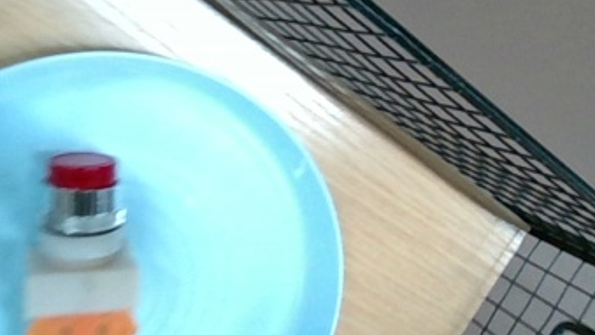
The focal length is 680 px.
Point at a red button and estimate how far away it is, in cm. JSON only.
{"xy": [81, 172], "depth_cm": 24.7}
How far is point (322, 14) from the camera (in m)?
0.30
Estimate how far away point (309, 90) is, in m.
0.30
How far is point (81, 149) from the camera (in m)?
0.27
